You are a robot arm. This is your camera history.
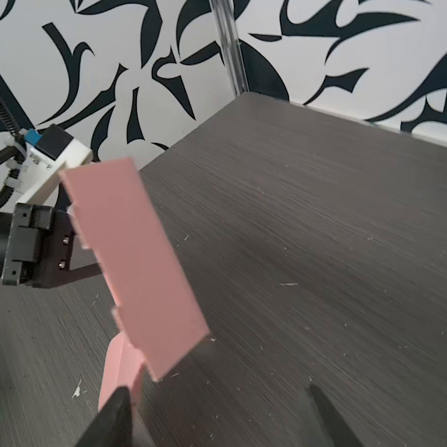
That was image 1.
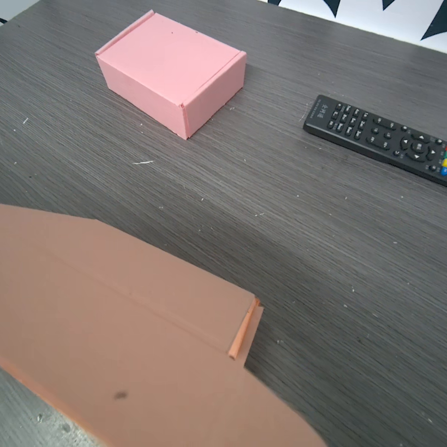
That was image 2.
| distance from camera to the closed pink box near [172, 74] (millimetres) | 277 |
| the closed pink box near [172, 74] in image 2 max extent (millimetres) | 162 |
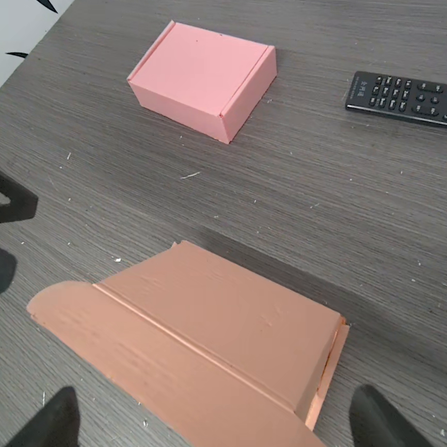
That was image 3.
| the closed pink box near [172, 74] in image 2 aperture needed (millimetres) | 111 |
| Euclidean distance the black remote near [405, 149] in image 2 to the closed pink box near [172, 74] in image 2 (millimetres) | 247 |
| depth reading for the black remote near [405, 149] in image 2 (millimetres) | 236 |
